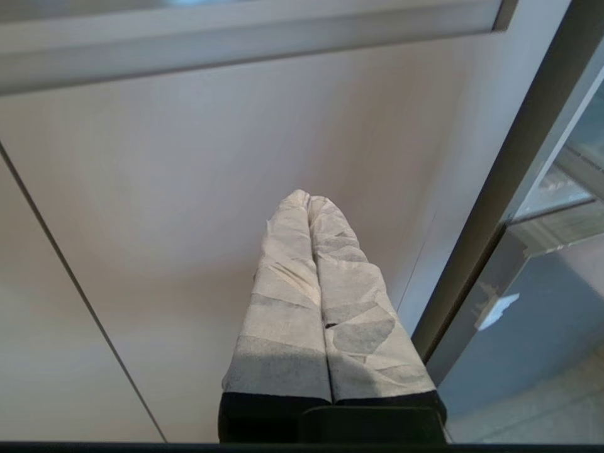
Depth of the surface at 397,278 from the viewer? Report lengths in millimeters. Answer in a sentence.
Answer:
The depth is 607 mm.
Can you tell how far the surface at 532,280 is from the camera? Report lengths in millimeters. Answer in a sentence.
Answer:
I'd say 622 mm.
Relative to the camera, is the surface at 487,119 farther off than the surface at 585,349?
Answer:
no
